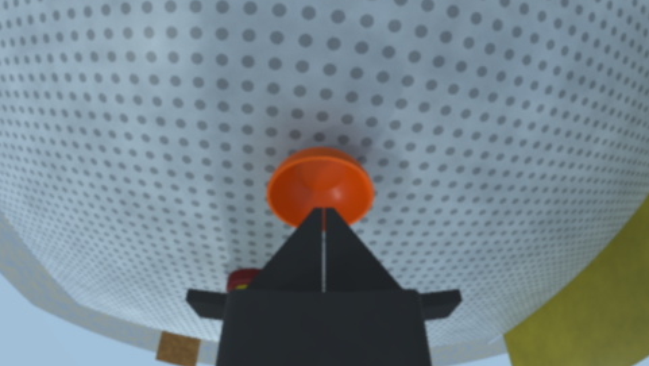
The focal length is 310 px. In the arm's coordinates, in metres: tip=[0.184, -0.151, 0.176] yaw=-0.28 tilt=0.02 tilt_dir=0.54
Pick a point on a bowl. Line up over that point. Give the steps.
Bowl: at (319, 187)
Going straight down, the gripper lands at: (322, 103)
Error right in the picture: about -0.003 m
Error up in the picture: about -0.083 m
Picture right, in the arm's axes = (cos(yaw), sin(yaw)) = (cos(-0.28), sin(-0.28)) = (0.961, -0.276)
Picture up, in the arm's axes = (-sin(yaw), cos(yaw)) = (0.276, 0.961)
Move = error right * picture right + error up * picture up = -0.003 * (0.961, -0.276) + (-0.083) * (0.276, 0.961) = (-0.026, -0.079) m
Target = tip + move = (0.184, -0.151) + (-0.026, -0.079) = (0.158, -0.230) m
Length of the move = sqrt((-0.026)^2 + (-0.079)^2) = 0.083 m
Already lined up (within 0.02 m)? 0.083 >= 0.02, so no
